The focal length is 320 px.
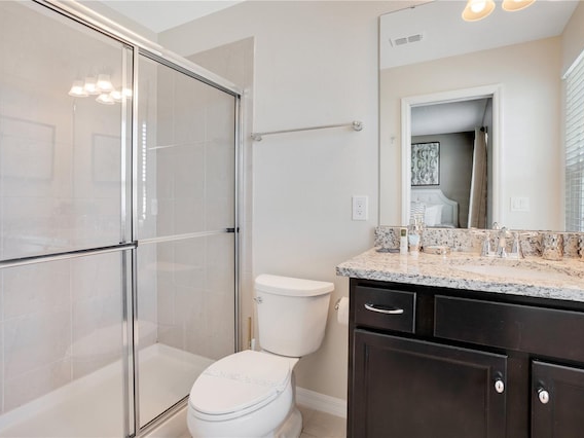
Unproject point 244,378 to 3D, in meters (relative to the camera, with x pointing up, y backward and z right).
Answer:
(-0.68, -1.36, -0.20)

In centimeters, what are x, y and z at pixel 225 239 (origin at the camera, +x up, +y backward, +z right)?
(-13, -207, -43)

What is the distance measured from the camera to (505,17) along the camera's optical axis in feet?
4.52

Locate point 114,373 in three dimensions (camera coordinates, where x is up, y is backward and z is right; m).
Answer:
(-0.82, -1.72, -0.94)

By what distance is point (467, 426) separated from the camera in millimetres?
965

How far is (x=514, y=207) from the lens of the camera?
1.37 metres

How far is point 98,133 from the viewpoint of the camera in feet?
6.21

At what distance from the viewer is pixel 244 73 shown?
2042mm

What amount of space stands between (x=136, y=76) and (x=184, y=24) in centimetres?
106

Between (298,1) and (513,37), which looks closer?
(513,37)

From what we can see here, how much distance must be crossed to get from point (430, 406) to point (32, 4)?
8.45 ft

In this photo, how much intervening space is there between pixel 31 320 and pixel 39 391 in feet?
1.28

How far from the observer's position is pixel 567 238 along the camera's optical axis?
1.28 m

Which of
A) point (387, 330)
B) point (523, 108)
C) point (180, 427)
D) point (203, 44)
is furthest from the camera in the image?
point (203, 44)

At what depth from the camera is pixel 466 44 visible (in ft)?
4.76

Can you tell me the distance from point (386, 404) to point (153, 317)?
160 cm

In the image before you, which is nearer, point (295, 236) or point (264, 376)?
point (264, 376)

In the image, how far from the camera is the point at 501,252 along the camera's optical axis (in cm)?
133

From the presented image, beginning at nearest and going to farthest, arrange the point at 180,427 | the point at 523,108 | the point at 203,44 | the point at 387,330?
the point at 387,330 < the point at 523,108 < the point at 180,427 < the point at 203,44

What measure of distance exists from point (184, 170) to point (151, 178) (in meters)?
0.23

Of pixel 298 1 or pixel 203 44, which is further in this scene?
pixel 203 44

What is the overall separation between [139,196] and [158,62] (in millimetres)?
860

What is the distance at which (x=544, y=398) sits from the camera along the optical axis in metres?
0.86
